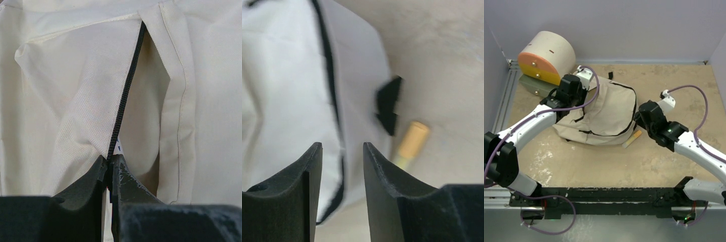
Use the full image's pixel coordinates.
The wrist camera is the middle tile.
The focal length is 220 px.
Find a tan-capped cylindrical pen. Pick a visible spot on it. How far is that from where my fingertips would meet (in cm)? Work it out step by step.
Where the fingertips would meet: pixel (342, 147), depth ≈ 15.0 cm
Tan-capped cylindrical pen: pixel (412, 140), depth ≈ 26.6 cm
Ahead = object depth - fingertip depth = 26.6 - 15.0 = 11.6 cm
Right of the fingertips ≈ 8.3 cm
Down from the fingertips ≈ 0.4 cm
Distance = √(ahead² + right² + down²) = √(11.6² + 8.3² + 0.4²) = 14.3 cm
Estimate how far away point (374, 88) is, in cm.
25.2
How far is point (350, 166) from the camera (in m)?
0.198
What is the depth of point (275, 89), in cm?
28.7
